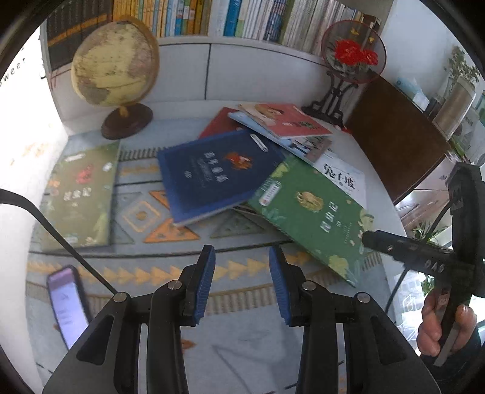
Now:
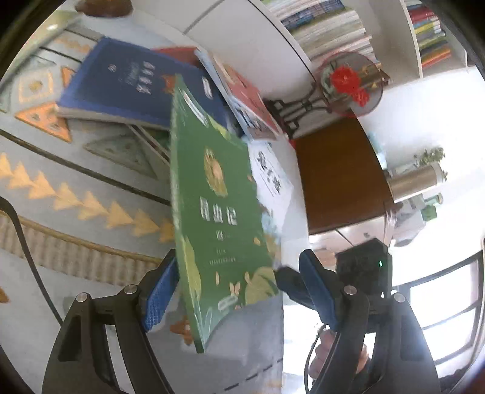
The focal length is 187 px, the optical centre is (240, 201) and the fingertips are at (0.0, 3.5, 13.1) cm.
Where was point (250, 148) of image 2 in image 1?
[317, 168]
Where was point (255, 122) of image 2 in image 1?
[308, 144]
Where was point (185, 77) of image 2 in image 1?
[238, 145]
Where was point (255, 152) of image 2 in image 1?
[321, 169]
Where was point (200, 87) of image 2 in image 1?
[254, 145]
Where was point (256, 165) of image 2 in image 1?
[329, 178]
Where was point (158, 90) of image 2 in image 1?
[230, 171]
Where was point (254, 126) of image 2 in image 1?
[309, 148]
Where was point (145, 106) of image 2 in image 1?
[233, 189]
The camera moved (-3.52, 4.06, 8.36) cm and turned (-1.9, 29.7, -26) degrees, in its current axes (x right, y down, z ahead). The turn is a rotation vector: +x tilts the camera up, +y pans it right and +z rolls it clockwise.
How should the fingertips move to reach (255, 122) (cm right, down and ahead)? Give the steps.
In image 1: (308, 144)
Lens distortion: too large to triangulate
Depth by eye ~ 32.3 cm
Right of the camera ~ 2.7 cm
Down from the camera ~ -14.7 cm
Offset = (right, down, depth) - fingertips = (2.7, -14.7, 32.3) - (0.0, 3.5, 13.1) = (2.7, -18.2, 19.2) cm
Between the fingers? no
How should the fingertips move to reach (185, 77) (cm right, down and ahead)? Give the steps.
In image 1: (238, 145)
Lens distortion: too large to triangulate
Depth by eye ~ 22.7 cm
Right of the camera ~ -8.3 cm
Down from the camera ~ -18.7 cm
Offset = (right, down, depth) - fingertips = (-8.3, -18.7, 22.7) - (0.0, 3.5, 13.1) = (-8.3, -22.2, 9.6) cm
Between the fingers? no
